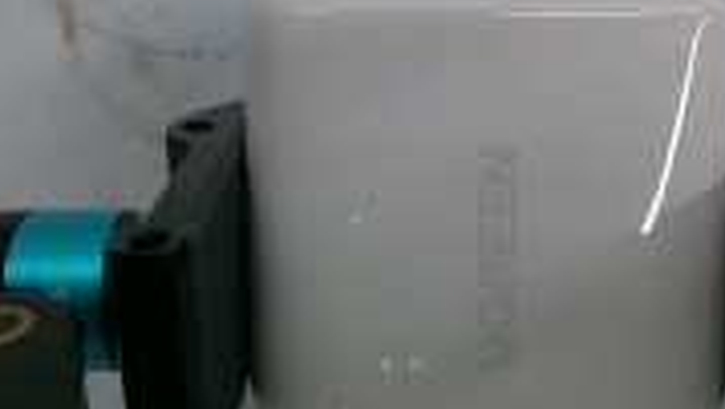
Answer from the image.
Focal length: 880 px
Looking at this photo, what's the depth of the glossy white square plastic charger seen at (484, 244)? Use mm. Digits only.
Answer:
72
depth of the point at (459, 200)
Use mm. Digits only.
Answer:
72
Check which of the point at (629, 253) and the point at (155, 188) is farther from the camera.
Answer:
point at (155, 188)
How much distance separates the camera from the point at (431, 342)? Use mm. Digits only.
Answer:
74
Estimate the distance between the camera and the point at (492, 180). Use mm. Digits only.
Answer:
71
How far is the point at (447, 350) from me, looking through this camera? Use mm. Digits only.
Answer:
74
what depth is the point at (650, 354) at
Use mm. Digits only.
Answer:
73
Please estimate how far the glossy white square plastic charger seen at (484, 244) lies from the point at (629, 253). Use mm. Digits only.
Answer:
12
